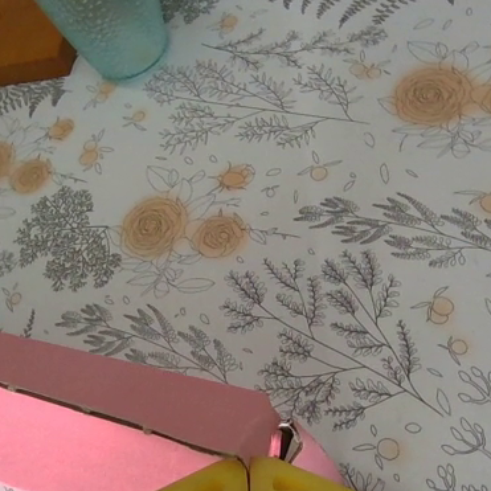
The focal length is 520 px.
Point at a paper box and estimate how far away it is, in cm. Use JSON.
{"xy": [86, 430], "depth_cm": 10.4}
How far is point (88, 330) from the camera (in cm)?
28.0
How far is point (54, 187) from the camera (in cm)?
33.1
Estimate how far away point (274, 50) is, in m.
0.333
